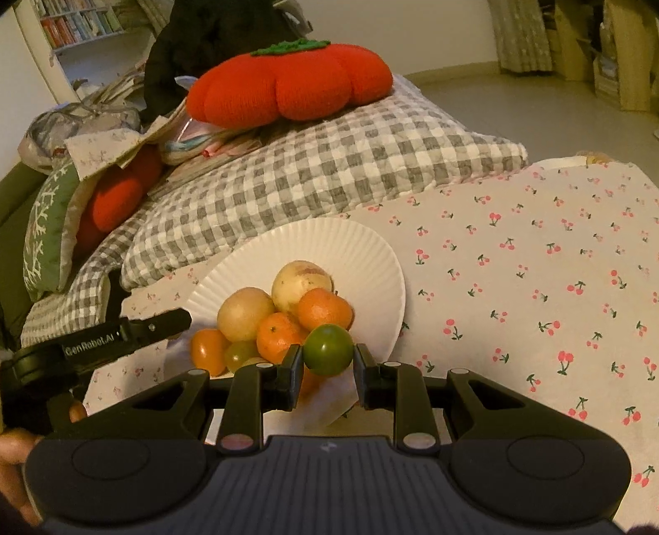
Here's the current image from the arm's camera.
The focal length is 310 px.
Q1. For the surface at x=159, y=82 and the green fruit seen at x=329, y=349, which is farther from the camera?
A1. the surface at x=159, y=82

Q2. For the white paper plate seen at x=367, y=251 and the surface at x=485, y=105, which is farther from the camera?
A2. the surface at x=485, y=105

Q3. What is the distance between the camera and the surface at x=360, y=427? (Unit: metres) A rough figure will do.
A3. approx. 0.18 m

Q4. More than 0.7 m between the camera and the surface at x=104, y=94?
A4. yes

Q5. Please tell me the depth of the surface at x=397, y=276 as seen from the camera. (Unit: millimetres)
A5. approx. 201 mm

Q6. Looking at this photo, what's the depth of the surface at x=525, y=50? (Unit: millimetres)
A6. approx. 1290 mm

